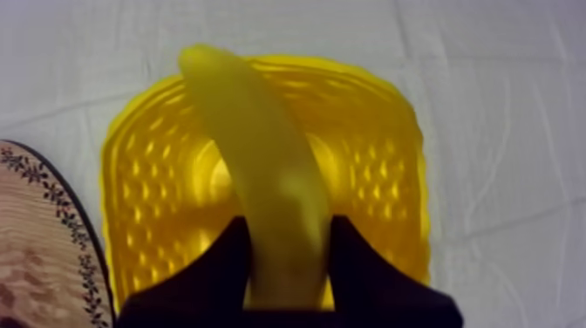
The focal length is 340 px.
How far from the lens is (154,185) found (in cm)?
21.5

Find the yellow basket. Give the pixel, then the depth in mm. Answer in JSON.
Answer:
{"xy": [394, 174], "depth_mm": 213}

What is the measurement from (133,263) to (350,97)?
16.9cm

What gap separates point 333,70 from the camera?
182mm

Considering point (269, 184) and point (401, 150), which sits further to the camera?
point (401, 150)

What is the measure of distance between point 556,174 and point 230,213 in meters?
0.350

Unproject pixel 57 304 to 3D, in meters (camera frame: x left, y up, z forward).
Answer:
(0.239, -0.136, 0.247)

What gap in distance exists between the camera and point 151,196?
21.0cm

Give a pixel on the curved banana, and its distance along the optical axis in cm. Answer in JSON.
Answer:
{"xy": [260, 174], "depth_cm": 12.7}

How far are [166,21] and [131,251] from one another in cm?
21.5

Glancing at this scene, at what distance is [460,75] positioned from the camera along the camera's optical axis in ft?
0.995

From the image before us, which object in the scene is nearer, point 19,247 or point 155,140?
point 155,140

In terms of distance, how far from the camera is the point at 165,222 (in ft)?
0.737

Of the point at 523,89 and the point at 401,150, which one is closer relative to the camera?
the point at 401,150

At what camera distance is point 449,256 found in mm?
288

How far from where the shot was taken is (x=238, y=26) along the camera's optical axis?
28.7 centimetres

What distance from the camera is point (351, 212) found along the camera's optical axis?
10.72 inches

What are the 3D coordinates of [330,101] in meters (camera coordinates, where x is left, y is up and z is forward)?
(-0.018, 0.042, 0.219)

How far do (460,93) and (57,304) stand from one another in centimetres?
44.9
